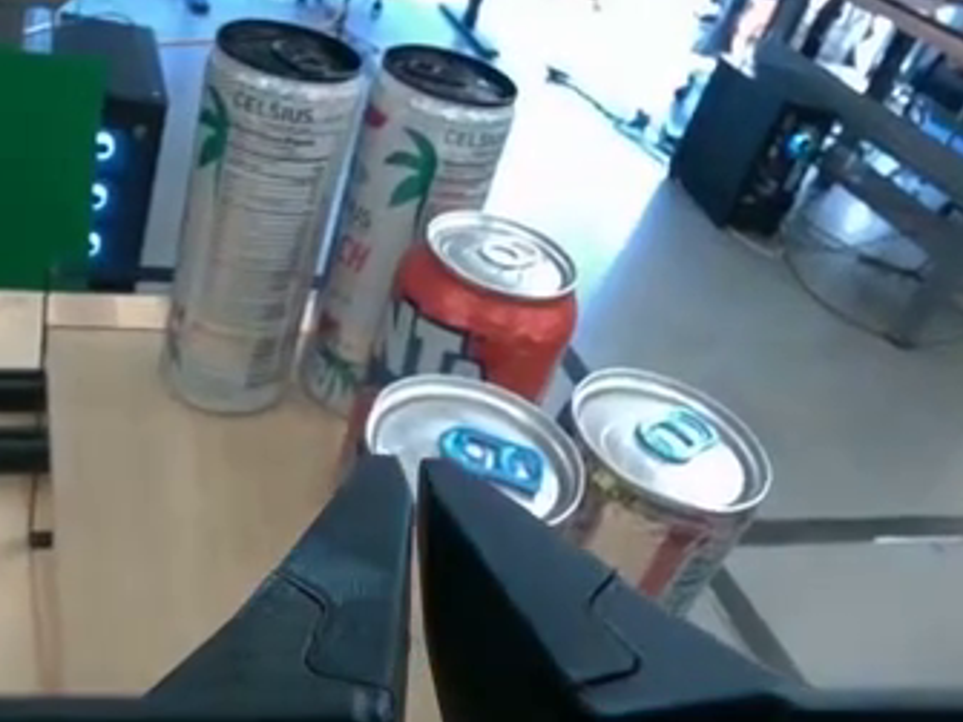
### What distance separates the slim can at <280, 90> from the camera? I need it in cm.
32.0 cm or so.

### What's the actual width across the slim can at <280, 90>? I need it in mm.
Looks like 51 mm.

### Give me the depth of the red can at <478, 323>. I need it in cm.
About 30.3 cm.

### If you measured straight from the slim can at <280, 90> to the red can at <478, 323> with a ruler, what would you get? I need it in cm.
About 10.4 cm.

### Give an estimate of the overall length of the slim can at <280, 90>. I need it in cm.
Best guess, 15.9 cm.

